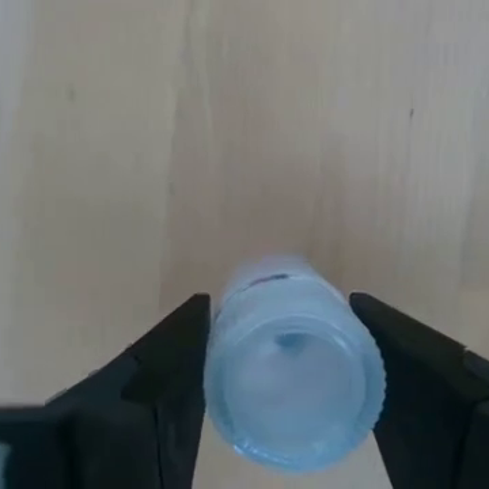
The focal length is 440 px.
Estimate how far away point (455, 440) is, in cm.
6.4
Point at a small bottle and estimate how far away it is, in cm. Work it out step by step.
Location: (292, 367)
Edges: (212, 420), (354, 318)
Size in the image = √((354 - 212)² + (420 - 318)²) = 175 px
Physical size ≈ 3.1 cm
Depth = focal length · physical size / size in the image = 440 · 3.1 / 175 = 7.8 cm
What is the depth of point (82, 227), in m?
0.140
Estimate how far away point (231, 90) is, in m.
0.135
